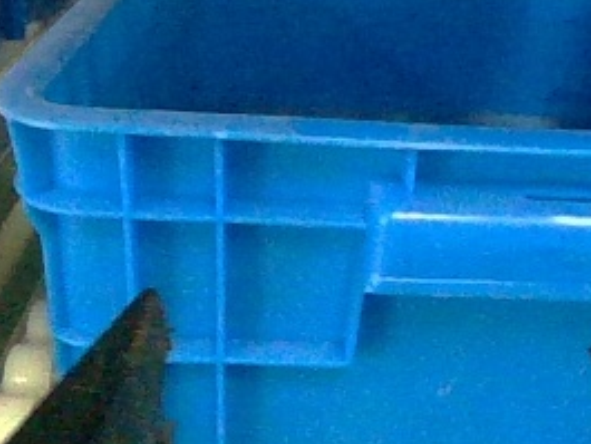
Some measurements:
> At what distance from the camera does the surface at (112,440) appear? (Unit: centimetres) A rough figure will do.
8
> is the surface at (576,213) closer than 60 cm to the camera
Yep
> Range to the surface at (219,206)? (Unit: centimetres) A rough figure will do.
25
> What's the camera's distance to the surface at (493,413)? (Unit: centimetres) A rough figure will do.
29
